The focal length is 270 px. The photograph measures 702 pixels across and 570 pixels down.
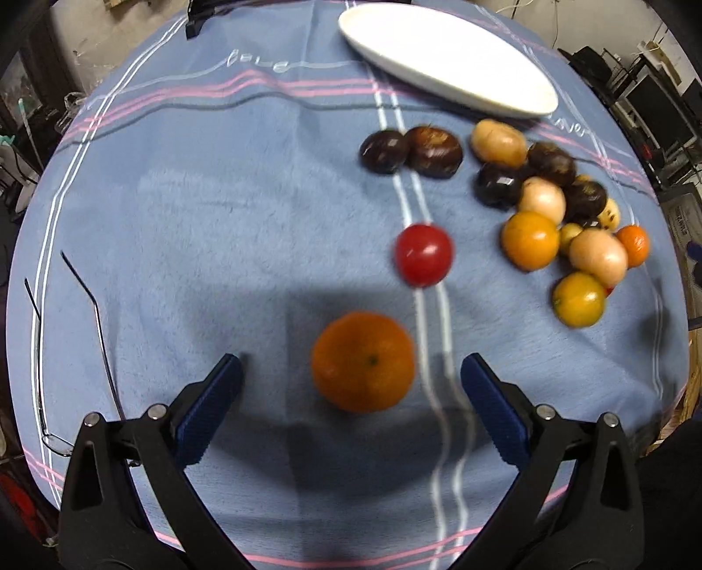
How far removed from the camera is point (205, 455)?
0.327ft

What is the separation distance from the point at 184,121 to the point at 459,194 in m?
0.21

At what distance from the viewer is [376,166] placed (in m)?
0.15

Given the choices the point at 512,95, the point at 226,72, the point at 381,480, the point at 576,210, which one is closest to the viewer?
the point at 381,480

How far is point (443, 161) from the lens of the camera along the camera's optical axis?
0.499 ft

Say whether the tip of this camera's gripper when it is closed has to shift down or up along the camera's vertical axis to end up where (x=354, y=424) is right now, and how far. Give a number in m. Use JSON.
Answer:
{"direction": "down", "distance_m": 0.034}

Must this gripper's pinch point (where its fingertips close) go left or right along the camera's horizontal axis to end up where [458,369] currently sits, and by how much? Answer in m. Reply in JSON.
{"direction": "right", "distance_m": 0.057}

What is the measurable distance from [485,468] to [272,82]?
0.31 metres

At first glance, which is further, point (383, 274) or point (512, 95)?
point (512, 95)

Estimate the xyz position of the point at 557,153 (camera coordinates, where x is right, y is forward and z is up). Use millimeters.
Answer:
(146, 133, 88)

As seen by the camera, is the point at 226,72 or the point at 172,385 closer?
the point at 172,385

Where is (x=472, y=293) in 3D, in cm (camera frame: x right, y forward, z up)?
(6.9, 14.2, -0.8)

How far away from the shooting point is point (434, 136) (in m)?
0.15

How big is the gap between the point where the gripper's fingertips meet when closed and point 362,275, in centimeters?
3.8

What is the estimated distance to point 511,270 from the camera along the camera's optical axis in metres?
0.15

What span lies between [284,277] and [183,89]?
21.6 cm

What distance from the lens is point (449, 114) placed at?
7.37 inches

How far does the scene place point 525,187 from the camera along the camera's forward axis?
0.15 metres

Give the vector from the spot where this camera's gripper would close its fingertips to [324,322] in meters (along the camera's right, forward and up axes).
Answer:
(-0.013, 0.000, 0.013)

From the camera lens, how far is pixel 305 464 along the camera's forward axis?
0.346 ft

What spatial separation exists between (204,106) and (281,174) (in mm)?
109

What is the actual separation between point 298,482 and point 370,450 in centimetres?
4.0

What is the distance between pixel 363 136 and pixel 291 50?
0.15 metres

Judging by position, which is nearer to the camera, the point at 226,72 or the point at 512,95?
the point at 226,72

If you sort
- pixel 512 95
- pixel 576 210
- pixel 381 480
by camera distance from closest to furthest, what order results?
pixel 381 480 → pixel 576 210 → pixel 512 95

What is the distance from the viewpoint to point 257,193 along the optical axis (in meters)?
0.15

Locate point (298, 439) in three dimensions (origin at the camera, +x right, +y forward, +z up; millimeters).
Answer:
(-25, 109, -76)
